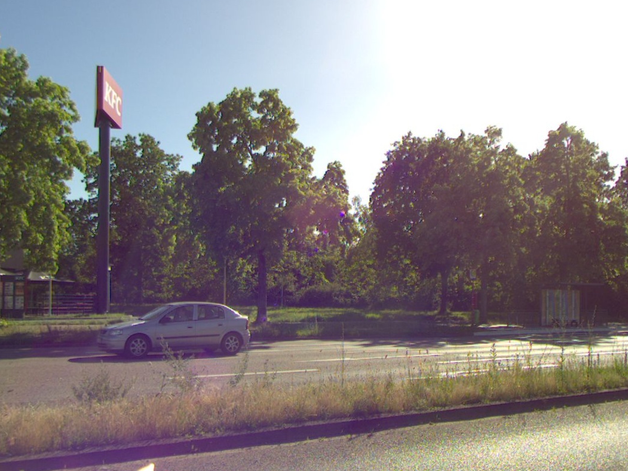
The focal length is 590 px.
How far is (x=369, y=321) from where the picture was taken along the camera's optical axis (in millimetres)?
31290

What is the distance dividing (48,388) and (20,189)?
44.5ft

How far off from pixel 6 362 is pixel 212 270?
43.8 m

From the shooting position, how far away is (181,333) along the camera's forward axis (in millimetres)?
15170

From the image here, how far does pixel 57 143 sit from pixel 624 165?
2988 inches

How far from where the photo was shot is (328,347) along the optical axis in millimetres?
16966

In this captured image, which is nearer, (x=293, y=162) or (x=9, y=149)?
(x=9, y=149)

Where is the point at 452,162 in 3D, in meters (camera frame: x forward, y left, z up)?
(39.09, -8.89, 4.46)

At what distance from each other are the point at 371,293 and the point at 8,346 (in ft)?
135

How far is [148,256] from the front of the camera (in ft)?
181

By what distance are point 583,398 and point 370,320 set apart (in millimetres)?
23196

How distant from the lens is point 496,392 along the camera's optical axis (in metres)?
7.82

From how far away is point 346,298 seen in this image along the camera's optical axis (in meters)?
53.8

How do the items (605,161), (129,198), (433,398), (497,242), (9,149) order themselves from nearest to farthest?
(433,398) → (9,149) → (497,242) → (129,198) → (605,161)

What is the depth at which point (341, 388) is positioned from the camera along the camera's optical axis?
6.91 metres

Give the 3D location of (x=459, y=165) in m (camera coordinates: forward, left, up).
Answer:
(42.28, -10.20, 4.67)

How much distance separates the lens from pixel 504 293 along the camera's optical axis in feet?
175

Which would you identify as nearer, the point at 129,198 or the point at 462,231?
the point at 462,231

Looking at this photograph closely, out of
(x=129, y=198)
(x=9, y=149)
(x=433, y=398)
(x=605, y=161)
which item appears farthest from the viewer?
(x=605, y=161)

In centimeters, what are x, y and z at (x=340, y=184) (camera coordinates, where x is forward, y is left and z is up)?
(3073, -135, 252)

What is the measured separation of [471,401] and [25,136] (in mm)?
18945

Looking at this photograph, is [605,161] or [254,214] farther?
[605,161]

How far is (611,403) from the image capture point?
8.18 metres
